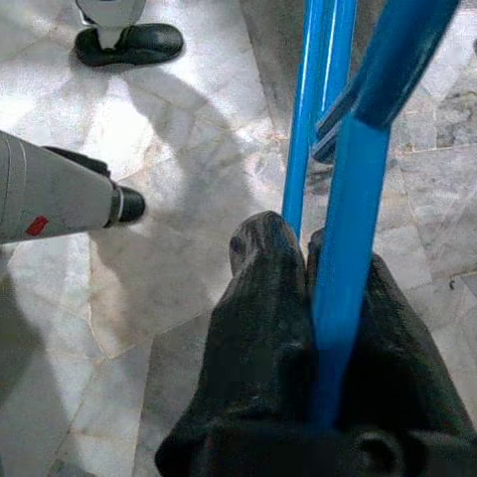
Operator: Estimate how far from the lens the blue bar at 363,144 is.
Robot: Around 2 inches
